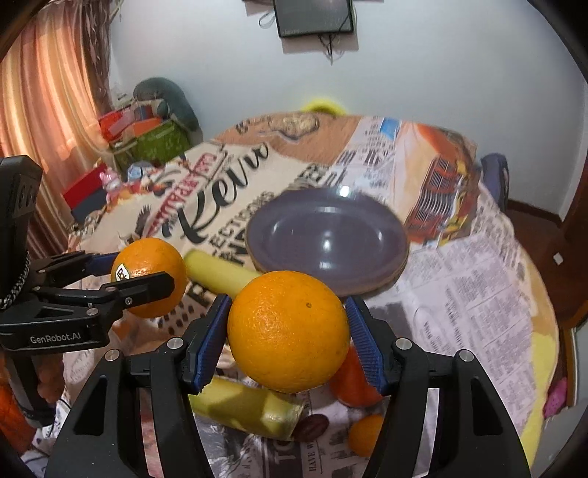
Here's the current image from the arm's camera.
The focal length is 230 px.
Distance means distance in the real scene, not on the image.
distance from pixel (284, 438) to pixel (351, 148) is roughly 19.4 in
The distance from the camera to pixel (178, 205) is 14.4 in.
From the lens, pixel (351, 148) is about 17.5 in away.
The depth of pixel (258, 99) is 46.8 in.
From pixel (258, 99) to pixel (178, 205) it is 45.8 in.
